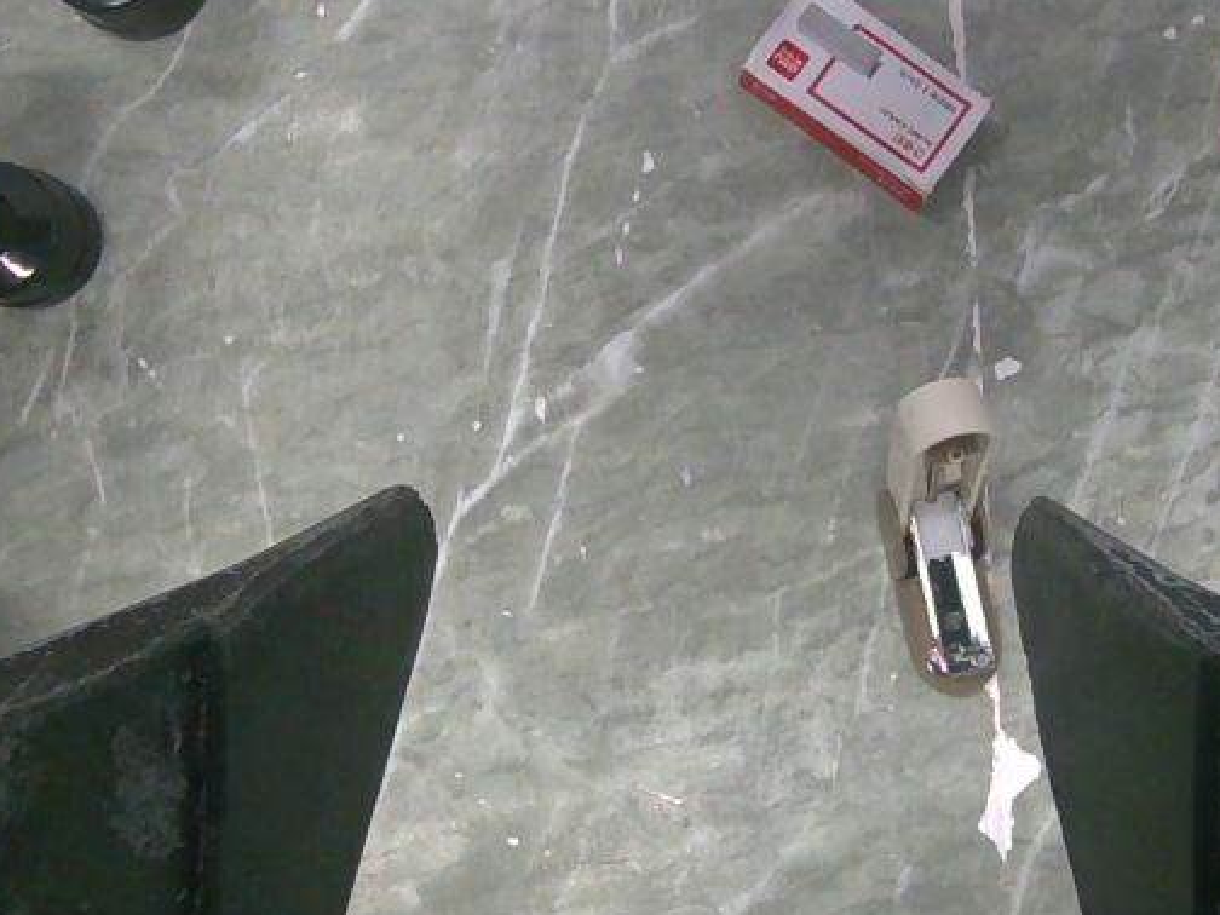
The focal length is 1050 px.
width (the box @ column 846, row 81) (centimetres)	4
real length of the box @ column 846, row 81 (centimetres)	7
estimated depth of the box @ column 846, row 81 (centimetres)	31
